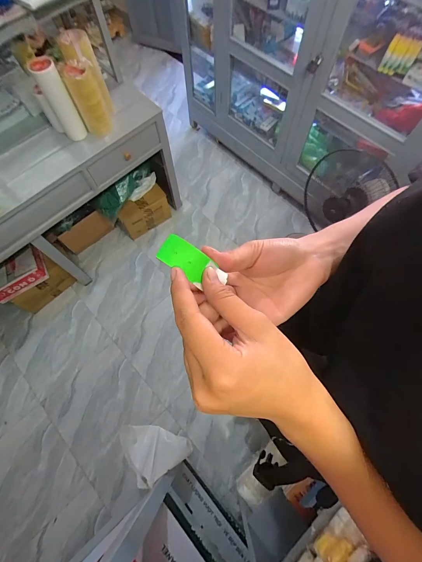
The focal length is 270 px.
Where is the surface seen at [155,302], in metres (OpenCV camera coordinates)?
(-0.377, 0.149, 1.835)

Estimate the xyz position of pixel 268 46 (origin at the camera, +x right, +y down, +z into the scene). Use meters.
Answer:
(0.355, -1.444, 1.660)

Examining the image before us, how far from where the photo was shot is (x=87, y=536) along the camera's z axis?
4.362 ft

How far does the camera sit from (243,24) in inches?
61.38

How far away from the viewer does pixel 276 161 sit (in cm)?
184.8

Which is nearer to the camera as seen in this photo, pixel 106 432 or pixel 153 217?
pixel 106 432

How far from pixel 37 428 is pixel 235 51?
249.4 centimetres

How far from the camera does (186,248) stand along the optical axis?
0.612 ft

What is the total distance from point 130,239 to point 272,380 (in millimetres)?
2054

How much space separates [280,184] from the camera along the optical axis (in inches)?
77.60

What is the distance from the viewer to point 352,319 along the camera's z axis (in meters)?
0.214

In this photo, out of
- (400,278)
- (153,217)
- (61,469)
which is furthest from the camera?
(153,217)

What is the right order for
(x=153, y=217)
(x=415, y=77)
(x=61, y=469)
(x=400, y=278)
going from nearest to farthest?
(x=400, y=278)
(x=415, y=77)
(x=61, y=469)
(x=153, y=217)

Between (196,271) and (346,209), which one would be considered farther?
(346,209)

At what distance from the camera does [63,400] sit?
62.23 inches

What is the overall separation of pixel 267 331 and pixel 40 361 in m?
1.987

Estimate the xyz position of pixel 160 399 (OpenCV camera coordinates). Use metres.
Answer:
(-0.291, 0.683, 1.546)

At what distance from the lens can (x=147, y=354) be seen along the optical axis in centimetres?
169.3

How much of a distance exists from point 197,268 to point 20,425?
6.619 ft

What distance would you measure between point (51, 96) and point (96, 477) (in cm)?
186.3

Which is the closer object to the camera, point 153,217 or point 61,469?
point 61,469

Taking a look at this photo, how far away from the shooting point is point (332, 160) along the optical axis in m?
1.552

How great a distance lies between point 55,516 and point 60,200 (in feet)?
5.352
